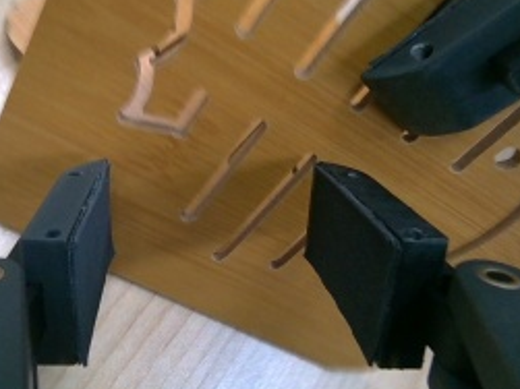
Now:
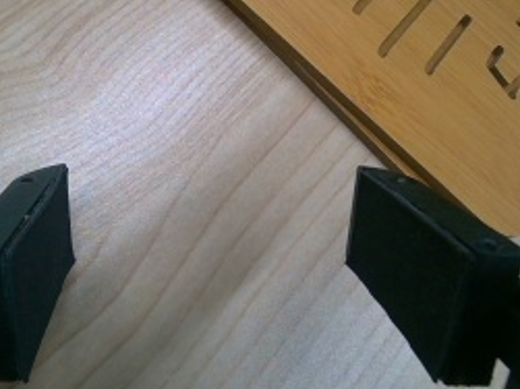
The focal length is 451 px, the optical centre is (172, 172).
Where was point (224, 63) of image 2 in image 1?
hidden
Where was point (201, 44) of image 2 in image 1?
hidden
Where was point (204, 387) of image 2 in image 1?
out of view
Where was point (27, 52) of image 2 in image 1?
out of view
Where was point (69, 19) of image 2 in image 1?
out of view
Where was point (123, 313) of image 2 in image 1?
out of view
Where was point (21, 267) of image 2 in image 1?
on the gripper
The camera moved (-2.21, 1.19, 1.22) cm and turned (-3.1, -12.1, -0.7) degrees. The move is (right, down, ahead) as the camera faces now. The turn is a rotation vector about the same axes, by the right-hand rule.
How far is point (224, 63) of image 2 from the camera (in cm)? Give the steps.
Match in image 1: hidden, so can't triangulate
Depth by eye: about 13.6 cm
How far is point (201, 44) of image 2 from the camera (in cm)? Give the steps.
Match in image 1: hidden, so can't triangulate
Depth by eye: about 13.6 cm
